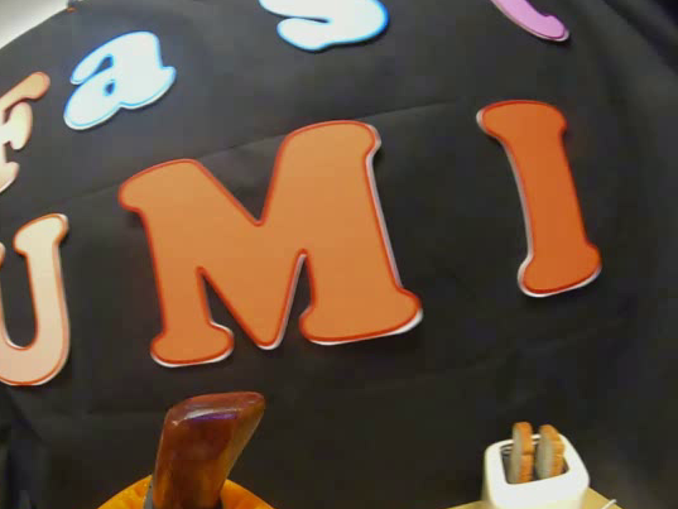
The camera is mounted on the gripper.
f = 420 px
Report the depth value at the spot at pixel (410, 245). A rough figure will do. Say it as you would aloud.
Fifty-two centimetres.
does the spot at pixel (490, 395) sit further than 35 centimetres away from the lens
Yes.
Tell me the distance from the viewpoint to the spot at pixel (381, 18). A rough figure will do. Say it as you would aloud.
Fifty-six centimetres.
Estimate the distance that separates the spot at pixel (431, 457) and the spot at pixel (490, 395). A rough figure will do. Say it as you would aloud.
Thirteen centimetres.
